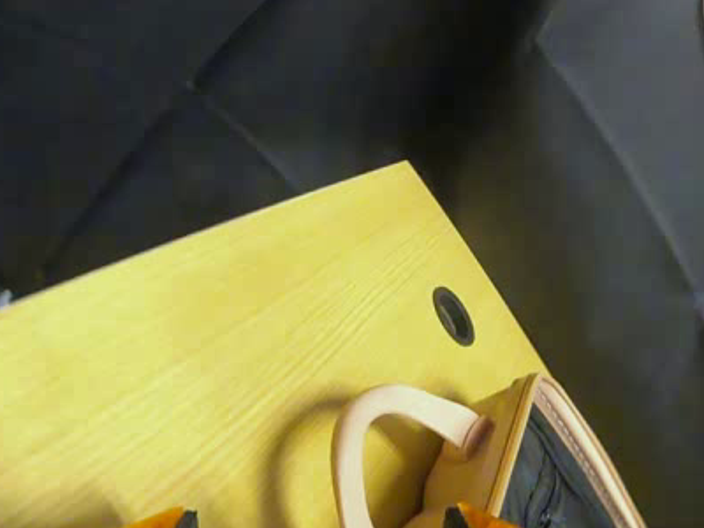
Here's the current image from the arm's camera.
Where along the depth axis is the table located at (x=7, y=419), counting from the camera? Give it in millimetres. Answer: 136 millimetres
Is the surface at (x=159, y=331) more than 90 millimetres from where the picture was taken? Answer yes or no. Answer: Yes
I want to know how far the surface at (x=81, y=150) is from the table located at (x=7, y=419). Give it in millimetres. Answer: 539 millimetres
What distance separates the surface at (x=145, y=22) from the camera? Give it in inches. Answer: 19.2 inches
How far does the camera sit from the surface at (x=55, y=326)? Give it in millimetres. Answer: 166 millimetres
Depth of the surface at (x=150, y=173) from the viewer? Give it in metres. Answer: 0.639 metres
